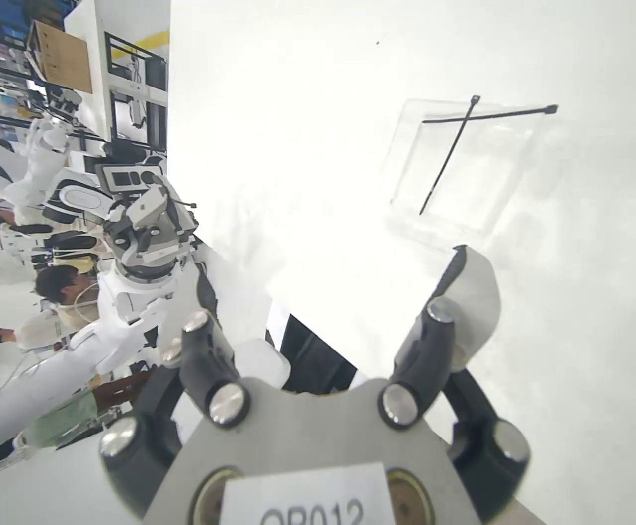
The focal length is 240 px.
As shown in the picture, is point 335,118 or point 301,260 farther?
point 301,260

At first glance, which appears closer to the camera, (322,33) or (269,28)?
(322,33)

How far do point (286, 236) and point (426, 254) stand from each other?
0.652 feet

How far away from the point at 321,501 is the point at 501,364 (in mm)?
227

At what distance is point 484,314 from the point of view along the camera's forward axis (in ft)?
0.269

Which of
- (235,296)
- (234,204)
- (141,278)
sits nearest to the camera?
(141,278)

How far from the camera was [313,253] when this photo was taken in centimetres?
31.4

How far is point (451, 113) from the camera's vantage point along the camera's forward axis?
198mm

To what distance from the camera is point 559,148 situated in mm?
162

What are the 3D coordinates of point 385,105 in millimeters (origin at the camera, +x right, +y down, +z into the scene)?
(65, -151, 231)

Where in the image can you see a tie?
(184, 202)

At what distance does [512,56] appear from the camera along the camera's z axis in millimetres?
170

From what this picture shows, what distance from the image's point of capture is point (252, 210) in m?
0.390

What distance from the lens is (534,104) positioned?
16.7 cm

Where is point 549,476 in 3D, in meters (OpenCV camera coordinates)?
(0.188, 0.188, 0.183)

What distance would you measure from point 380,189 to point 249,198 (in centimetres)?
24.1

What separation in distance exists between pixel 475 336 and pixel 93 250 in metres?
3.147

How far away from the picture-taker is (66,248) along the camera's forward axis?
6.708ft
